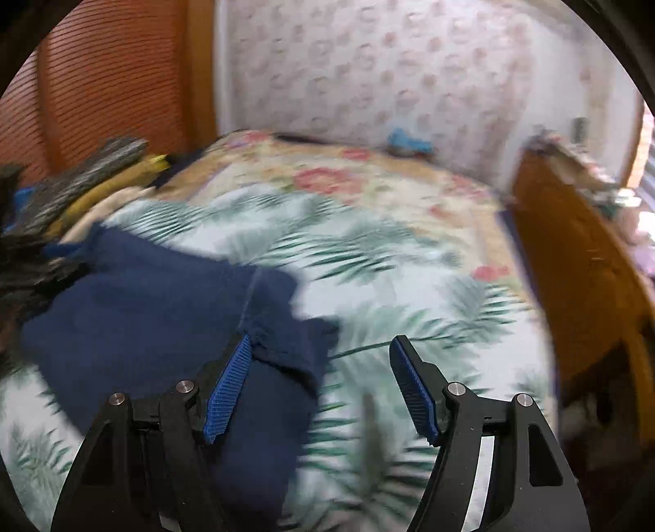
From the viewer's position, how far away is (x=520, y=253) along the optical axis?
2.295 feet

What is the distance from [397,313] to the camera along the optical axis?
0.172 meters

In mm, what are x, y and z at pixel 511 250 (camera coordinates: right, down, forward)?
(675, -75, 698)

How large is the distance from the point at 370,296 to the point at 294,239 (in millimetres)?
85

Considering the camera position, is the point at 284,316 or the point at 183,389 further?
the point at 284,316

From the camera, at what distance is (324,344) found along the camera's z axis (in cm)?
15.0

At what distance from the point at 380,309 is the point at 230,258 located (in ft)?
0.421

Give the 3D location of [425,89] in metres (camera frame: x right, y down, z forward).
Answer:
(0.717, -1.239, 1.281)

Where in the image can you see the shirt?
(135, 311)

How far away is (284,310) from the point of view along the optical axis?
16.4 cm

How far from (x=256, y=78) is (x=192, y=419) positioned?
7.129ft

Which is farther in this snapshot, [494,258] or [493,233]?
[493,233]

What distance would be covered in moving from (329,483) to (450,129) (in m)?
1.934

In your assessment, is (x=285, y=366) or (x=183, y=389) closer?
(x=183, y=389)

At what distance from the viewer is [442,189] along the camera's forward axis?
94.6 cm

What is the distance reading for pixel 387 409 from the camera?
0.410 ft

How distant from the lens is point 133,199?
0.281 metres

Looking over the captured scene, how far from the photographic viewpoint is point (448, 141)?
1.451m
